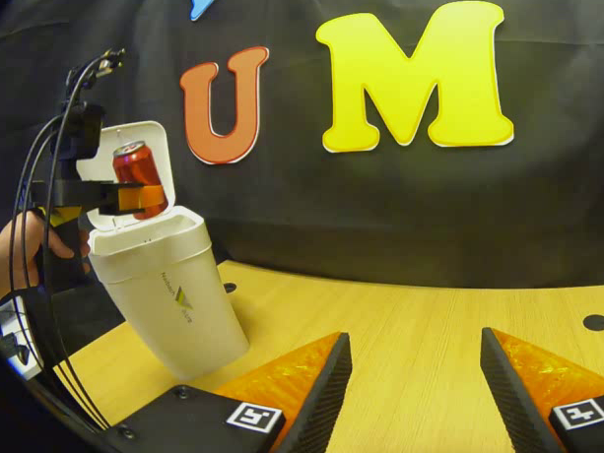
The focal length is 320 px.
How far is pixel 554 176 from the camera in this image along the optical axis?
1.271ft

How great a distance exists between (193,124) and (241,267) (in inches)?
18.14

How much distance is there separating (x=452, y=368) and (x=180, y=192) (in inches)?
32.30

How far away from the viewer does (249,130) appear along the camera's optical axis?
675 millimetres

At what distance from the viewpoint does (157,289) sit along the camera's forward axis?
437mm

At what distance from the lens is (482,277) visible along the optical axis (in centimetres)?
56.8

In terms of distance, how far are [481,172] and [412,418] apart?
45.9 centimetres

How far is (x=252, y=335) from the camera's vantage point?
1.990 feet

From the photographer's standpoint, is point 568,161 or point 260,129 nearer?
point 568,161

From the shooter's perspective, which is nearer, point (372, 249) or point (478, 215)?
point (478, 215)

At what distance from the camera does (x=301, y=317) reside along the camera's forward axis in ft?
2.110

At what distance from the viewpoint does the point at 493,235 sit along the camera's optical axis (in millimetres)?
504

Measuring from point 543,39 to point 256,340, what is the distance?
80.3cm

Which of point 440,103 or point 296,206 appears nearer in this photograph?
point 440,103

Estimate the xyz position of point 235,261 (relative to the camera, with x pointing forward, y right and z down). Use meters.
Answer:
(0.944, -0.206, 0.120)

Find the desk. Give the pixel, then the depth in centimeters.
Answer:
[416,342], 50.0 centimeters

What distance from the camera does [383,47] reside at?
1.490ft

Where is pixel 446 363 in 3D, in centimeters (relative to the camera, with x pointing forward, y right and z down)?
(43.0, 21.0, 26.2)
